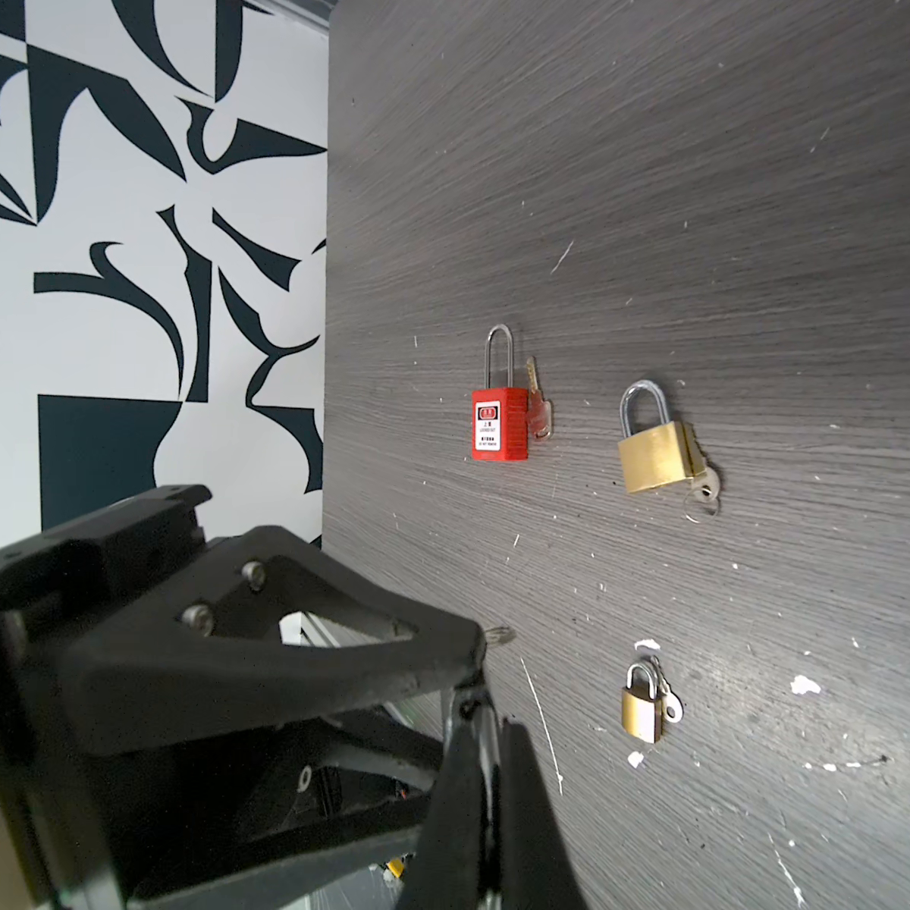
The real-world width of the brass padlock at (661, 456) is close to 34 mm.
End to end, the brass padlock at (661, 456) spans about 55 mm.
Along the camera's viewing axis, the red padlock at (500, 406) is 334 mm out.
